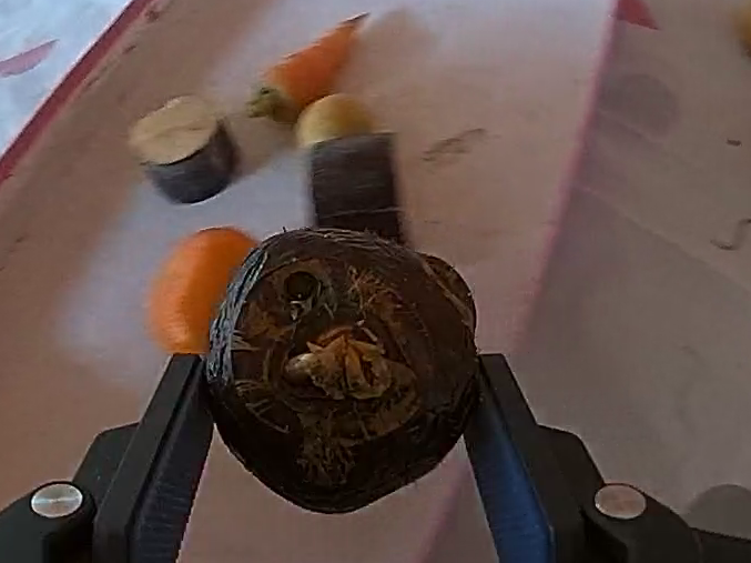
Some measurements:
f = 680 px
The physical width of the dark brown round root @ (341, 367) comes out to 4.4 centimetres.
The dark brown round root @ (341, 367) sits 10.1 centimetres from the camera.
